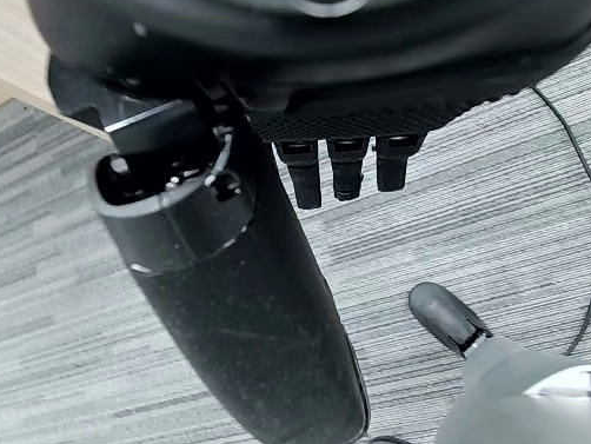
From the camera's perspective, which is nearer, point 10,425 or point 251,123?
point 251,123

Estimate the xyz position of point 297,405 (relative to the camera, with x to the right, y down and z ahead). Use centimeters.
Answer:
(0.0, 4.2, 8.2)

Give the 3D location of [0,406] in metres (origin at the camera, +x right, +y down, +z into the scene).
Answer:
(-0.660, 0.414, 0.810)

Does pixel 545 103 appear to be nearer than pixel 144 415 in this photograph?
Yes

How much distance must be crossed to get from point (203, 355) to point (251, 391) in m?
0.01

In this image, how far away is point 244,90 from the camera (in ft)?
0.17

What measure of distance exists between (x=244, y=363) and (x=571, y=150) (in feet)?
2.21

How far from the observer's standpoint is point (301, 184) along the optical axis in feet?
0.50

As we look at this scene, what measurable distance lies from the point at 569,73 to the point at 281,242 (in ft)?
2.36

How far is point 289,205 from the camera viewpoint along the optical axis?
0.224 feet

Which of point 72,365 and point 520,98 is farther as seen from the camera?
point 72,365

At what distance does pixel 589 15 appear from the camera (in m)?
0.05

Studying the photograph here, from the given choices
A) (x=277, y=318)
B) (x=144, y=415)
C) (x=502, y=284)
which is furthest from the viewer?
(x=144, y=415)

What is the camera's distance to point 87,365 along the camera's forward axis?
0.76 m

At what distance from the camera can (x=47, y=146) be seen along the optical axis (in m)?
0.89

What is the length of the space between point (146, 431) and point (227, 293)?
0.81 meters

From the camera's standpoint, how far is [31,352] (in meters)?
0.81

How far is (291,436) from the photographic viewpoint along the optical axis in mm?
88

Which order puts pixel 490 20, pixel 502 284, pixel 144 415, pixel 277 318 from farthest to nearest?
pixel 144 415 → pixel 502 284 → pixel 277 318 → pixel 490 20

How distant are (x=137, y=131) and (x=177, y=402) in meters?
0.77

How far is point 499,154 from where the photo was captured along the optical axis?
583 millimetres

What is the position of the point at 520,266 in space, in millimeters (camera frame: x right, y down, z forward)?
(355, 70, 553)

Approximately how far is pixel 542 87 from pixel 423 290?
0.39 metres
